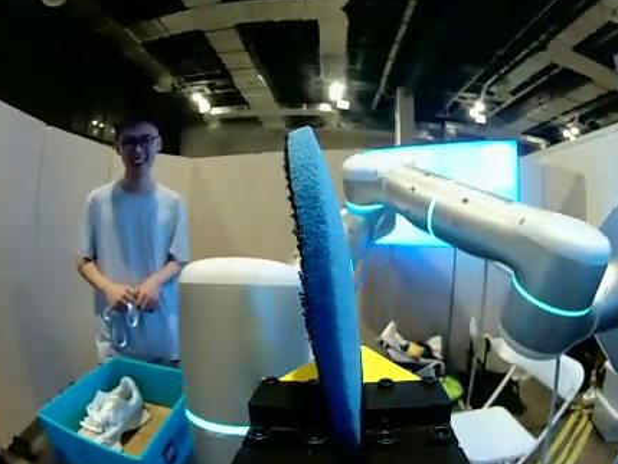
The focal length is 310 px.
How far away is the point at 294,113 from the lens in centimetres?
626.8

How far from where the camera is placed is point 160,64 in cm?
471.4

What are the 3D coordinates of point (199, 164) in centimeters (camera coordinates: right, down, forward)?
(-104.1, -61.9, 269.4)

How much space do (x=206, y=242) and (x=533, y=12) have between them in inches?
190.49

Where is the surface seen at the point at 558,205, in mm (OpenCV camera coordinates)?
(2136, -237, 1983)

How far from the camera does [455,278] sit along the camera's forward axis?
2072mm

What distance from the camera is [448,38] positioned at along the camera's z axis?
11.600 ft

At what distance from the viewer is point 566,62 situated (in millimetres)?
2917

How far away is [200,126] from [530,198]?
6.987 meters

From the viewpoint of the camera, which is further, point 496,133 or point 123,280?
point 496,133

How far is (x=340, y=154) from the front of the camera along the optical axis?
2362 mm

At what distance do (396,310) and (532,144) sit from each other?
591.2 centimetres

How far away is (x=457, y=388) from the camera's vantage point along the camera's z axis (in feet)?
5.942

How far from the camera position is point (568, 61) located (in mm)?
2869

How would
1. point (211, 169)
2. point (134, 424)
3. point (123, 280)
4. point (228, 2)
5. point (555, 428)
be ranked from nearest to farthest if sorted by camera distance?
point (134, 424) → point (123, 280) → point (555, 428) → point (211, 169) → point (228, 2)

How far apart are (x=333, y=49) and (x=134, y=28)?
11.252ft

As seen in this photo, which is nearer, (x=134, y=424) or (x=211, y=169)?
(x=134, y=424)

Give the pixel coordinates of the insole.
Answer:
(323, 313)
